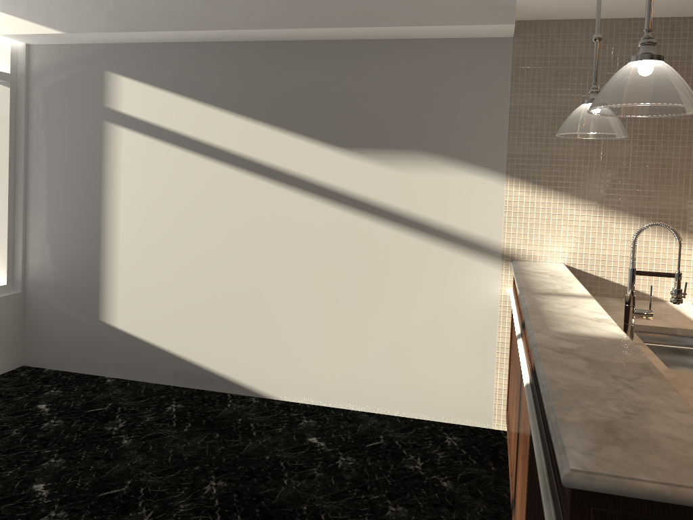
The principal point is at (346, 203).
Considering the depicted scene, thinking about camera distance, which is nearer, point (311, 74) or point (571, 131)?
point (571, 131)

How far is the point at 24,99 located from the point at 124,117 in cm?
86

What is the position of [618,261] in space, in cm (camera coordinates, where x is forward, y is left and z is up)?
(362, -165, -35)

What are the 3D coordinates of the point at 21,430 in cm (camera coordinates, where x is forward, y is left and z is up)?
(353, 192, -134)

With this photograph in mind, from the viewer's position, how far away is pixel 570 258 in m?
3.69

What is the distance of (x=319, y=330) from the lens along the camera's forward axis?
409 cm

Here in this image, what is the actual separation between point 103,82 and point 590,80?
3385mm

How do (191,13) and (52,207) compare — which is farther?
(52,207)

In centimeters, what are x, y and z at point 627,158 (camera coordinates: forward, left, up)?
(359, -169, 27)

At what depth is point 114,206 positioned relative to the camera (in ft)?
14.6

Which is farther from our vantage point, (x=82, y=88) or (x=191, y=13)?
(x=82, y=88)

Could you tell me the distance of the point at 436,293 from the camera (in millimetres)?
3893

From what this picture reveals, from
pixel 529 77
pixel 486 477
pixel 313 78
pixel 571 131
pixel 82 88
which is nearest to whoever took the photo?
pixel 571 131

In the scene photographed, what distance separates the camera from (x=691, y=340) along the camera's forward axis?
114 inches

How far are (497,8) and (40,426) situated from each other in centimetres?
367

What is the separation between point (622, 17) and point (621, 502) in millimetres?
3241

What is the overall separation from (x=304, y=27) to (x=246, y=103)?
733 mm

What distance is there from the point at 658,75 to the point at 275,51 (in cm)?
284

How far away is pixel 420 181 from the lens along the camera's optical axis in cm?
389

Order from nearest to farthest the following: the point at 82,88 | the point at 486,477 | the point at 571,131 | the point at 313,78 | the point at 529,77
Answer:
1. the point at 571,131
2. the point at 486,477
3. the point at 529,77
4. the point at 313,78
5. the point at 82,88

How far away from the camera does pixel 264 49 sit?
412cm

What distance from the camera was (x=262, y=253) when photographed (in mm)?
4172

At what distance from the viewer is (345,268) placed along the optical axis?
4.03 meters
